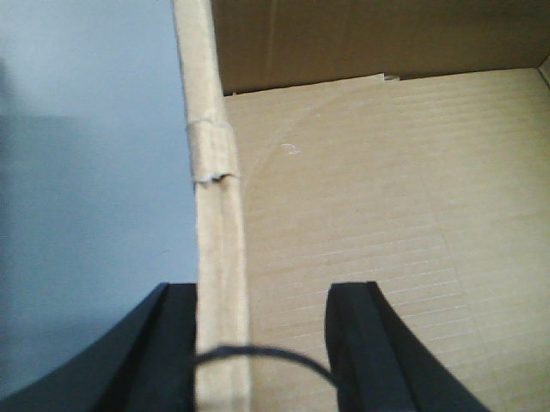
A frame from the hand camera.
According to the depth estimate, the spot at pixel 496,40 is 0.34 m from the camera.
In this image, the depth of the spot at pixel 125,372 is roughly 0.07 m.
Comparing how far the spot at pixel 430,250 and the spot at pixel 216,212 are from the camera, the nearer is the spot at pixel 216,212.
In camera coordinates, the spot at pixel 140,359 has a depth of 0.07 m.
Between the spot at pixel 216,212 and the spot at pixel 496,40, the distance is 0.33 m.
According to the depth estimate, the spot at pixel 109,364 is 0.07 m from the camera.
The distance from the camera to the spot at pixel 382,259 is 0.29 m.
